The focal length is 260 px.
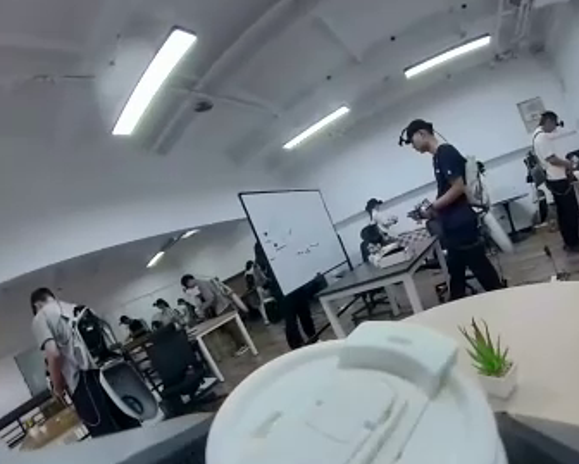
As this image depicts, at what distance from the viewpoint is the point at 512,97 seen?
10.541 feet

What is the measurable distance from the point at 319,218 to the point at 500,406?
2600mm

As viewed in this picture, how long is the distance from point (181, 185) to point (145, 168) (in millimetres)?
587

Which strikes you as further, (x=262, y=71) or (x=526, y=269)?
(x=262, y=71)

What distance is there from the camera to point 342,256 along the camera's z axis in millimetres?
2835

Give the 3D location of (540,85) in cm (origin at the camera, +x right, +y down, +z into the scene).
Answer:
(384.3, -274.8, 293.3)

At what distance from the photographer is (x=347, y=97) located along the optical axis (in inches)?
165.55

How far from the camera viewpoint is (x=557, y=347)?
0.261m

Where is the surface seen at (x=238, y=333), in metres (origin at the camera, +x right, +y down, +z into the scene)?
(-0.838, 1.536, 3.905)

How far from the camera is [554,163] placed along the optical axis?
2.007 m

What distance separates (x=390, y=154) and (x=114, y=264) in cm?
523.5

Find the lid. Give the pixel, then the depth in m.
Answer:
[361,454], 0.045 m

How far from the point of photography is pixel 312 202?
282.6 centimetres

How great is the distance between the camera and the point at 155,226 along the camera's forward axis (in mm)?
3588

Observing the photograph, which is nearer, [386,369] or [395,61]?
[386,369]

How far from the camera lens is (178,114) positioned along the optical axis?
134.40 inches

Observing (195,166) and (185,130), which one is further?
(195,166)

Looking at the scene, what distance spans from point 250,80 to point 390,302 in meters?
3.300
